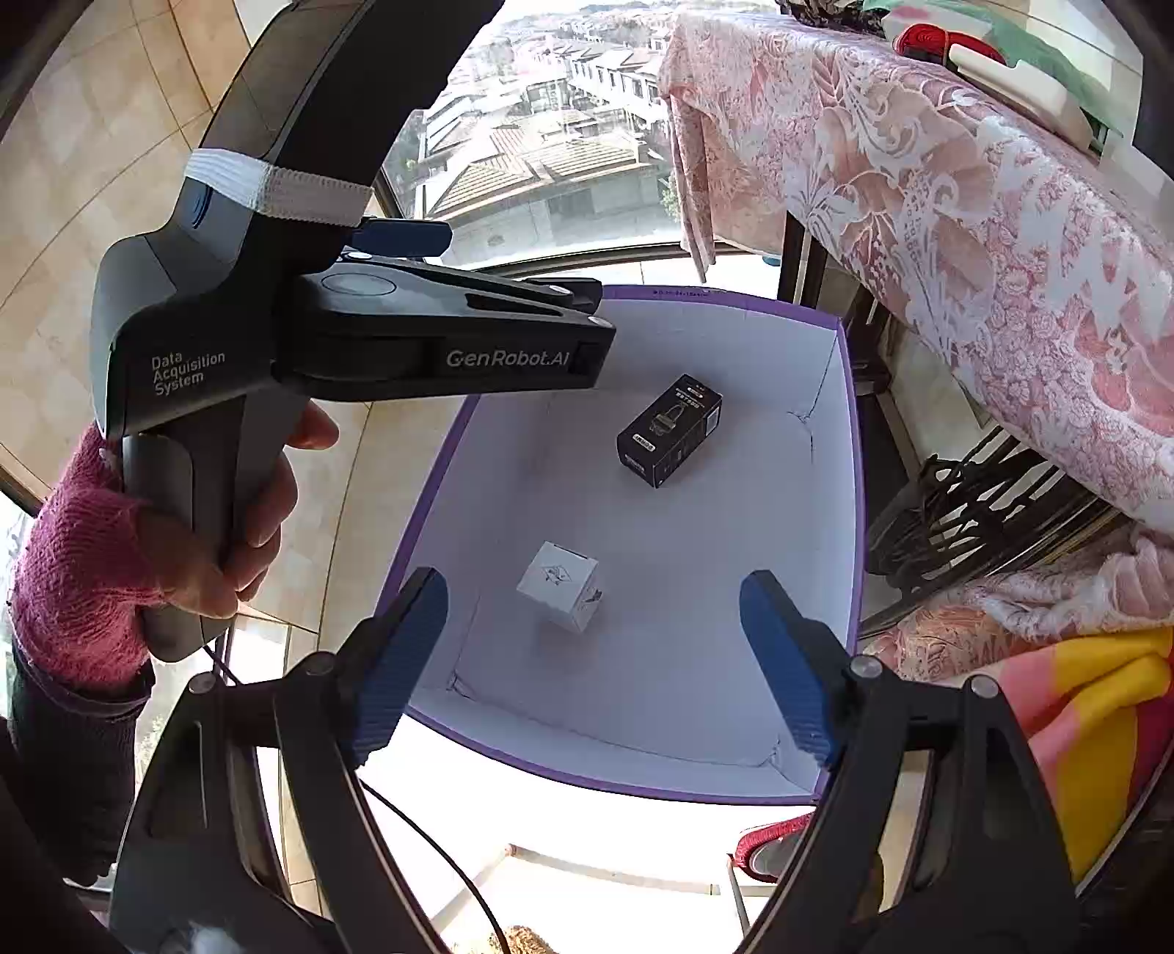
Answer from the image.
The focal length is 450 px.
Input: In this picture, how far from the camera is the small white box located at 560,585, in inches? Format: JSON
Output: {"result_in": 10.6}
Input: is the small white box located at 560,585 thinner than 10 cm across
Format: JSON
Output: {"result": true}
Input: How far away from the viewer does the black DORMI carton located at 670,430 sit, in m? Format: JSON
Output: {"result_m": 0.328}
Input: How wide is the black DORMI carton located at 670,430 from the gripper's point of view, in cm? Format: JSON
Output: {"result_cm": 4.8}
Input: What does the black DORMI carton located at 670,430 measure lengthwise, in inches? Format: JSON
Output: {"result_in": 3.5}
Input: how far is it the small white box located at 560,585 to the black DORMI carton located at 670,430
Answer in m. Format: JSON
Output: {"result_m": 0.138}
